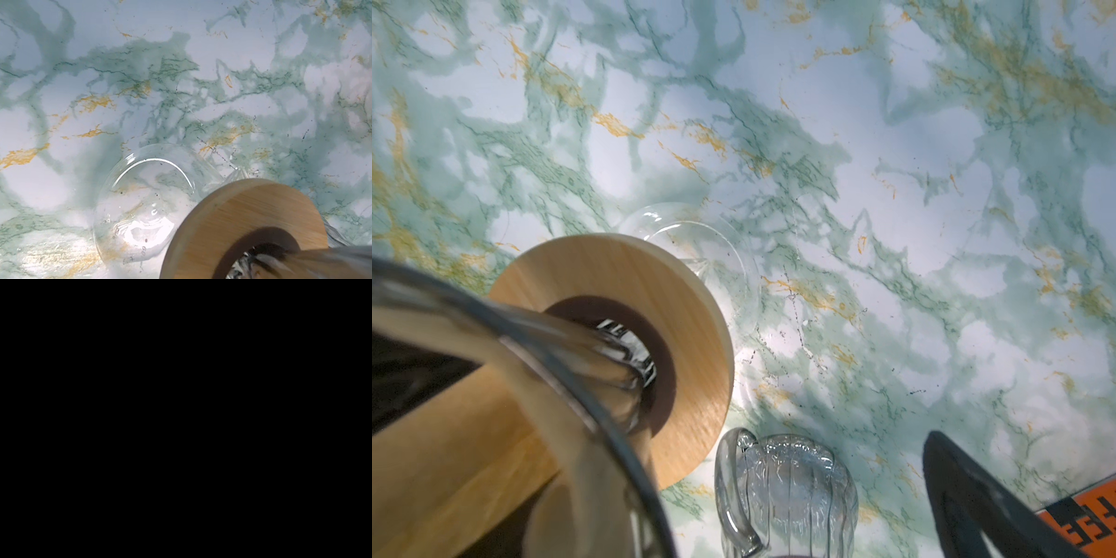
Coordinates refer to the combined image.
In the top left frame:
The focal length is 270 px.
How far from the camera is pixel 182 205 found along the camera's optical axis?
0.258 m

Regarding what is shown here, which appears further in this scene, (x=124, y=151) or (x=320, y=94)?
(x=320, y=94)

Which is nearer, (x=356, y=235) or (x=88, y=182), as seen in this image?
(x=88, y=182)

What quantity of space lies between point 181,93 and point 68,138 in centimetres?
10.4

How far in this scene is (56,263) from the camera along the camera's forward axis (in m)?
0.202

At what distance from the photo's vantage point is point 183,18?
0.241m

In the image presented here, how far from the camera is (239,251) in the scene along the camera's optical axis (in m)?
0.132

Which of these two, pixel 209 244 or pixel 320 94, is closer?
pixel 209 244

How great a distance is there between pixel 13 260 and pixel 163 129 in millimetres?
157

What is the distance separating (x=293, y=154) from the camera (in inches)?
12.74

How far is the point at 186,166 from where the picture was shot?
25.6 cm

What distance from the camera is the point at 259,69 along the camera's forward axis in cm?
28.8

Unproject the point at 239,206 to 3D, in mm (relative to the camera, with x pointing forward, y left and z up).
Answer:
(129, -24, -29)

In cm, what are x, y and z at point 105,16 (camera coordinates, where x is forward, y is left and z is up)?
(20.8, 6.3, 8.8)

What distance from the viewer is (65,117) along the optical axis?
7.79 inches

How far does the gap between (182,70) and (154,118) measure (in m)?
0.046
